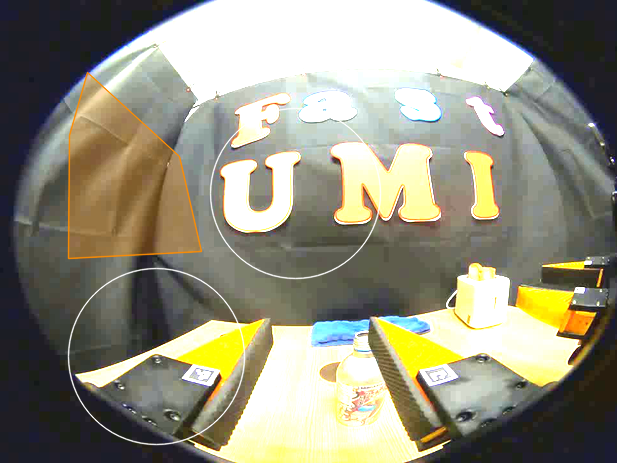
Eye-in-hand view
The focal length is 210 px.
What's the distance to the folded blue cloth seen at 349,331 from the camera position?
53 cm
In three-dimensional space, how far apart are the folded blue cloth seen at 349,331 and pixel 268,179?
61 cm
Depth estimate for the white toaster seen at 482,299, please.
40 cm
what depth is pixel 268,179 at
68 cm
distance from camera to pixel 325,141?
67 cm
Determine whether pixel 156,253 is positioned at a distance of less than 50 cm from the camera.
no
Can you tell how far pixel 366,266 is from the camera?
63 cm
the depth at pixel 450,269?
61 cm
